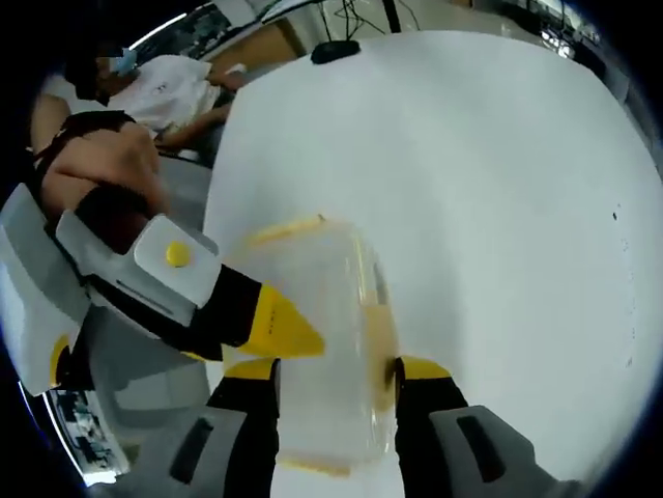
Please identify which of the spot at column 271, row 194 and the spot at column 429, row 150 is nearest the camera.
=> the spot at column 429, row 150
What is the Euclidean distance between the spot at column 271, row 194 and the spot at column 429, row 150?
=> about 18.8 cm
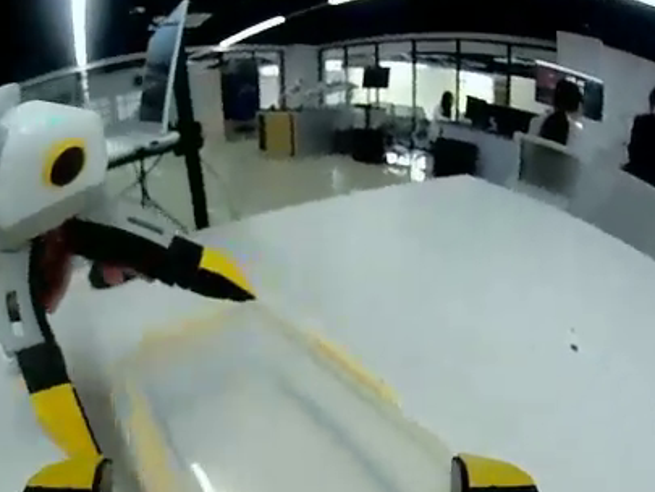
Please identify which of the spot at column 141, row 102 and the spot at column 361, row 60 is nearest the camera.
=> the spot at column 141, row 102
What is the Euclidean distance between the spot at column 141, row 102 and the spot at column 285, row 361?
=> about 69.0 cm
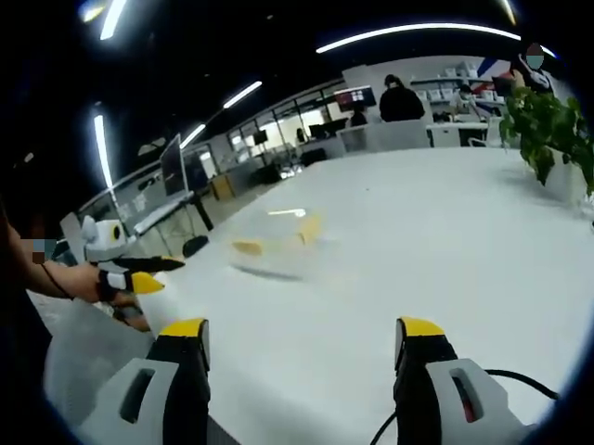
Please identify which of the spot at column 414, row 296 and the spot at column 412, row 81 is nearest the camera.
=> the spot at column 414, row 296
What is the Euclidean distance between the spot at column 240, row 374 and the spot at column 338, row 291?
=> about 16.4 cm
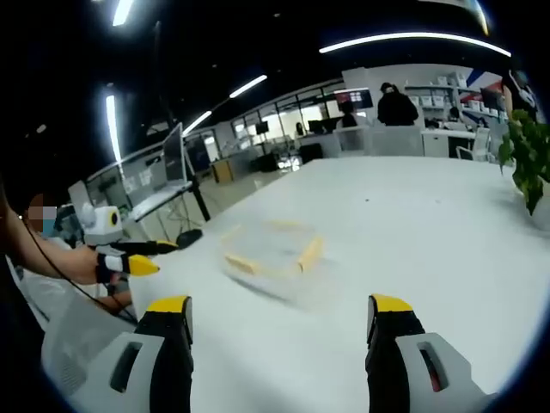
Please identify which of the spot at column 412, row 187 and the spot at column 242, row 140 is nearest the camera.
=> the spot at column 412, row 187
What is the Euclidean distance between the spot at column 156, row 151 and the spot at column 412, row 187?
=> about 568.6 cm
